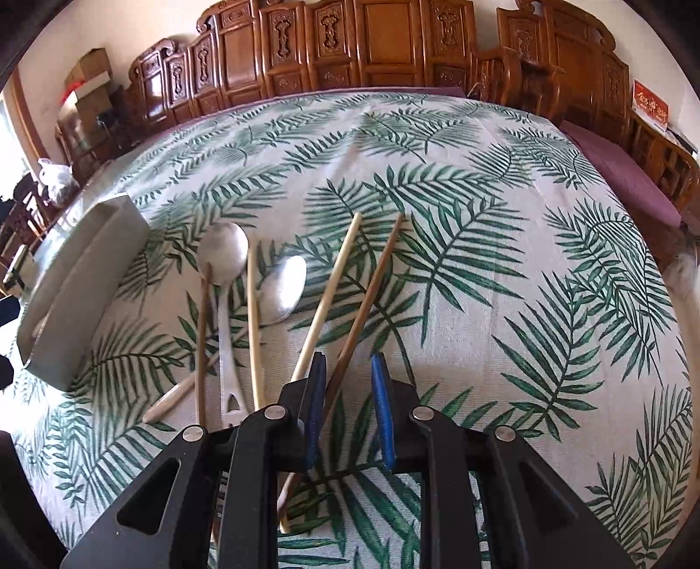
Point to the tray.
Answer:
(79, 280)

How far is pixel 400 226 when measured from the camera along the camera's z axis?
185 mm

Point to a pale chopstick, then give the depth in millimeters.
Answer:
(328, 297), 152 millimeters

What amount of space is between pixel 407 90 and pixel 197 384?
1.060 m

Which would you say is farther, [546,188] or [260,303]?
[546,188]

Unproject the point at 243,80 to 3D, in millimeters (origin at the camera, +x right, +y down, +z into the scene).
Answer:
(-505, -1039, 917)

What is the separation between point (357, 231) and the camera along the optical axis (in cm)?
18.6

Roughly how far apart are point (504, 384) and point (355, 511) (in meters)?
0.094

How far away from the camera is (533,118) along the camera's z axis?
0.336 metres

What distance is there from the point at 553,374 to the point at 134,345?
276mm

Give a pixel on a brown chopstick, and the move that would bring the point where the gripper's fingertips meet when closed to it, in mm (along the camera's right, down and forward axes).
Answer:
(372, 289), offset (13, -40, 26)

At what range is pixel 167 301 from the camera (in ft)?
0.566

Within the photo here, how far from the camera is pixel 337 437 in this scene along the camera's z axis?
112mm

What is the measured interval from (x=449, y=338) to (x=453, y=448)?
79mm

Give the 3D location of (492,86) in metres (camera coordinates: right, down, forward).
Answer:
(0.391, -0.567, 0.483)

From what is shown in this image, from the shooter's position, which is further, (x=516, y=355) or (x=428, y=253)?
(x=428, y=253)

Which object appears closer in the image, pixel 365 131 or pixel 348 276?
pixel 348 276

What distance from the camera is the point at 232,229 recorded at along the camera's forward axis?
0.598ft

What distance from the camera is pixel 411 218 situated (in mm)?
188

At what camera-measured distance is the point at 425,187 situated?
0.211 m
